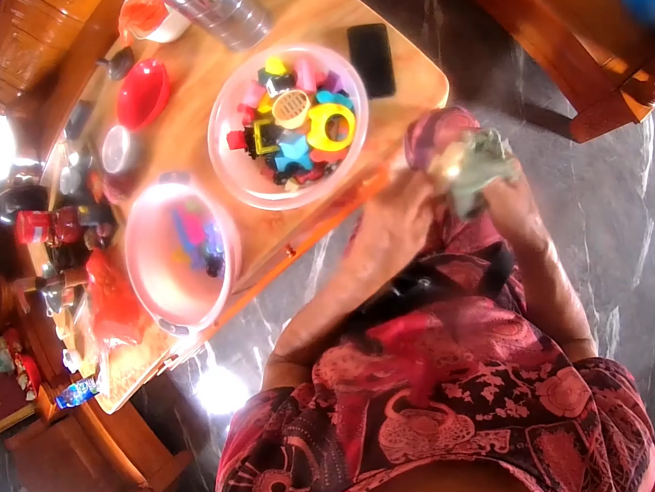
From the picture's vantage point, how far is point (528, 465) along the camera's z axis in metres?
0.147

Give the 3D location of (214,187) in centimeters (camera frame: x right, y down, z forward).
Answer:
(-23.2, -11.8, 63.0)

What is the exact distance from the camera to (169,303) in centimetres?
64.6

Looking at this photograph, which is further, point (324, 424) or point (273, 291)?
point (273, 291)

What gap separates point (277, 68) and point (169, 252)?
427 millimetres

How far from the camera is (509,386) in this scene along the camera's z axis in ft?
0.737

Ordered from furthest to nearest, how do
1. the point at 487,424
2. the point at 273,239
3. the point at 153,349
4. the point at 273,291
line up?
the point at 273,291 > the point at 153,349 > the point at 273,239 > the point at 487,424

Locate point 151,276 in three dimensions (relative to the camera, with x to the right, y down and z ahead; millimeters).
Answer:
(-388, 67, 637)

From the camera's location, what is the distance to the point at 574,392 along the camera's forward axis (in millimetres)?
200

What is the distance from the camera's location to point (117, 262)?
2.521 ft

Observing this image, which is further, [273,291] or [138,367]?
[273,291]

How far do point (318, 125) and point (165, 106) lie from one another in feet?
1.450

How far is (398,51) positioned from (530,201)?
1.322 ft

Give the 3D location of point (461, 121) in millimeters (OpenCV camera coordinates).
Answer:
(184, -175, 404)

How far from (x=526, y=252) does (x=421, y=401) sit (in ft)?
0.626

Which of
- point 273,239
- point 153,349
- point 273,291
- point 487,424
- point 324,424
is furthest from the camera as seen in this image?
point 273,291

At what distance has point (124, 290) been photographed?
2.516 feet

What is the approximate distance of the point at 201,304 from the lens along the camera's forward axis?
2.190 ft

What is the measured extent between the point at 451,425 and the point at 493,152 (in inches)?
8.95

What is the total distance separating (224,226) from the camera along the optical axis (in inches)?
21.26

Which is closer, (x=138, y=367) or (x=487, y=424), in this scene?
(x=487, y=424)

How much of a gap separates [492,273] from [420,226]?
16.1 cm

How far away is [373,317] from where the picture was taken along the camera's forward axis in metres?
0.356
